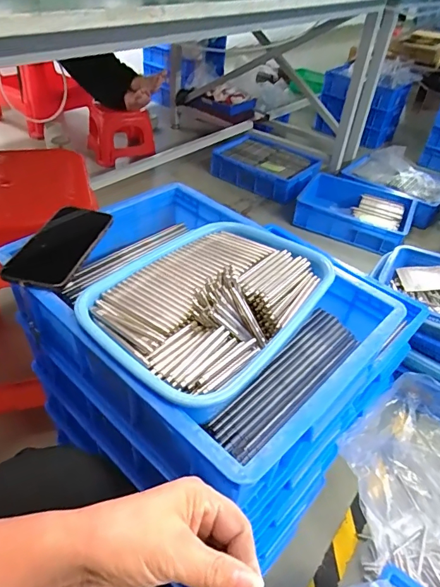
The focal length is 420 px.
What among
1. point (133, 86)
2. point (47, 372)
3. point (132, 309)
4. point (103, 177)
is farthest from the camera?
point (133, 86)

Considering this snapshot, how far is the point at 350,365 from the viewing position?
0.426 m

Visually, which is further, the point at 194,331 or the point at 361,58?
the point at 361,58

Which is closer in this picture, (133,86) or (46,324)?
(46,324)

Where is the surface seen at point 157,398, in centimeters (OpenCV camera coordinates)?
(-5.6, 9.3, 37.6)

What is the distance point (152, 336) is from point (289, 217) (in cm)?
129.1

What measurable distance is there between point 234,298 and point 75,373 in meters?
0.212

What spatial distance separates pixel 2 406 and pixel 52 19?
2.093ft

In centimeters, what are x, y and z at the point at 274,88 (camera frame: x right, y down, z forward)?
(32.3, -122.5, 252.9)

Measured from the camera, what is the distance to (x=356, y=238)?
150.5 centimetres

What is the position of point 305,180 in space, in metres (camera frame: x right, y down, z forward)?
(0.350, -0.462, 1.733)

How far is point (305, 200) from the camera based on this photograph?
157.9 cm

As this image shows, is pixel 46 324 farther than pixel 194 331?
Yes

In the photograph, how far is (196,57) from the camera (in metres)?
2.228

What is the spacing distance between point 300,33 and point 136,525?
1.861 metres

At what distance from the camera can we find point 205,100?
214.4cm

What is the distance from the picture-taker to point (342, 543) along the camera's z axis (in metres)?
0.776

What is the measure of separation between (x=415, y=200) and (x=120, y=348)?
1510 mm

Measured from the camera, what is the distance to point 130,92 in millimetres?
1721

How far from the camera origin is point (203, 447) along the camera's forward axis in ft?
1.130

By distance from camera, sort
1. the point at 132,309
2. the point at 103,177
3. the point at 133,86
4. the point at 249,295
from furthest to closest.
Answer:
the point at 133,86
the point at 103,177
the point at 249,295
the point at 132,309

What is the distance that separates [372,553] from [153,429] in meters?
0.545

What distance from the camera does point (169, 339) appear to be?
433mm
